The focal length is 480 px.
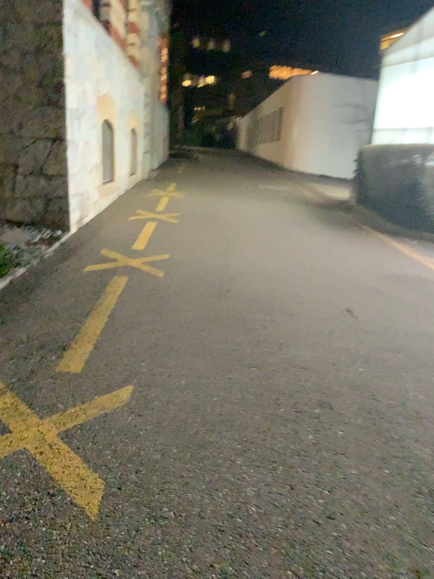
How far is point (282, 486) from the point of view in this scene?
206cm

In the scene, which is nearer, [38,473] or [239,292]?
[38,473]

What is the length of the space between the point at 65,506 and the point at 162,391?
971 mm

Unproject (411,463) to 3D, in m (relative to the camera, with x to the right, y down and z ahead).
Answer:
(0.93, 0.86, 2.28)

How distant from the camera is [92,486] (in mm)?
1964

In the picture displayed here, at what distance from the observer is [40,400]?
2533 millimetres

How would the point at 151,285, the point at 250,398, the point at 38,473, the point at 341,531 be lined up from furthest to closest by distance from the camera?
the point at 151,285 > the point at 250,398 > the point at 38,473 > the point at 341,531

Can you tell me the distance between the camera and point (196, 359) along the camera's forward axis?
3172 millimetres

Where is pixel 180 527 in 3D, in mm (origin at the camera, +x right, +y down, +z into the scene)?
(-133, 921, 1807)

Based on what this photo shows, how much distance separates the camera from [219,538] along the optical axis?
177 cm

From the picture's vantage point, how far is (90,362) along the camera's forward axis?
9.90 feet

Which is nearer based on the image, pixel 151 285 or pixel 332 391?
pixel 332 391

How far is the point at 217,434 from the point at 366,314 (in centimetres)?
239

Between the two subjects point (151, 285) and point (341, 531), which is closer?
point (341, 531)

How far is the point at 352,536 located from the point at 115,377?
1.57 meters

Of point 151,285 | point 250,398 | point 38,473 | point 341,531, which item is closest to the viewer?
point 341,531

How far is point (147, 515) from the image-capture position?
184 cm

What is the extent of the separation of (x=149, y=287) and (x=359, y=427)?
2485 mm

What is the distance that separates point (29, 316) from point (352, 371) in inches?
94.1

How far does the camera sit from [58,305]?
3.89m

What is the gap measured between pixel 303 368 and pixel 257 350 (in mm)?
364

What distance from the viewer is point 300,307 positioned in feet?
14.1

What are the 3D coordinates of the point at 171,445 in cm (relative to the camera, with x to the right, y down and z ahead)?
(-21, 77, 228)
